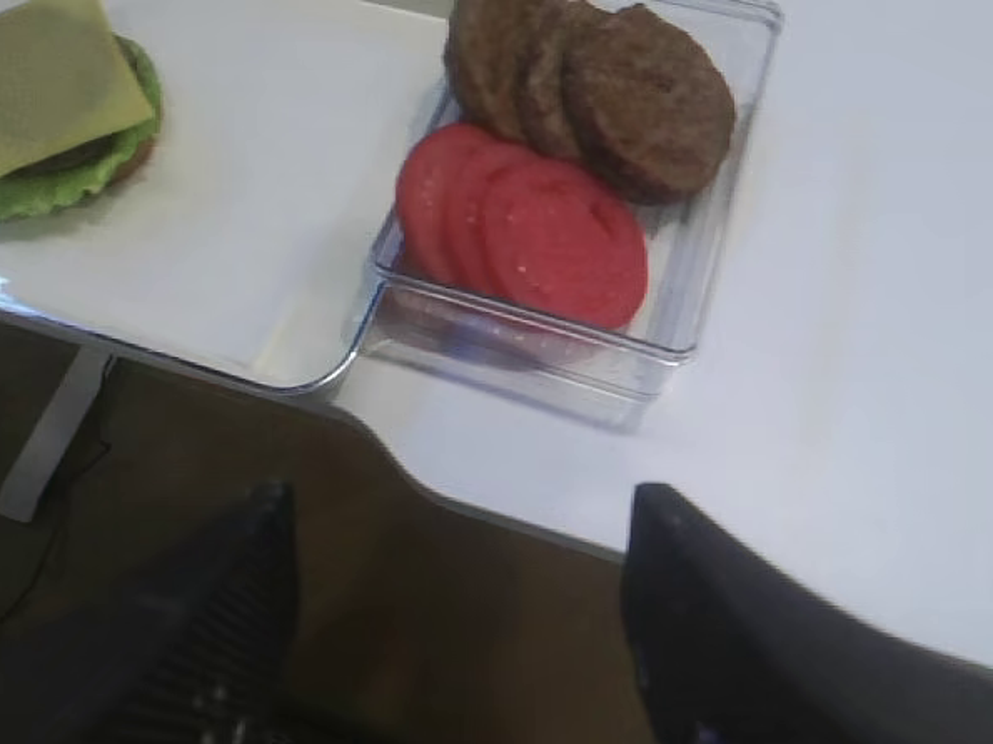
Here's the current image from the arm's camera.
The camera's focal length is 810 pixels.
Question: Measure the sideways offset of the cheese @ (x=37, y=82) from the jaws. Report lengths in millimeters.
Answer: My estimate is 195 millimeters to the left.

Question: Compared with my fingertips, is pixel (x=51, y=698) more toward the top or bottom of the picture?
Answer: Pixel (x=51, y=698) is nearer the bottom of the picture than the fingertips.

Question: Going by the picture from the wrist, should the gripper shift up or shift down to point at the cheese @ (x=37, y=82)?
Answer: It has to go up to point at the cheese @ (x=37, y=82).

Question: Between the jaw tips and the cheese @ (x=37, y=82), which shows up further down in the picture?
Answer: The jaw tips are further down in the picture.

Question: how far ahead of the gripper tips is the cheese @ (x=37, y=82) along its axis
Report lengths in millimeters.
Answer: 302 millimeters forward.

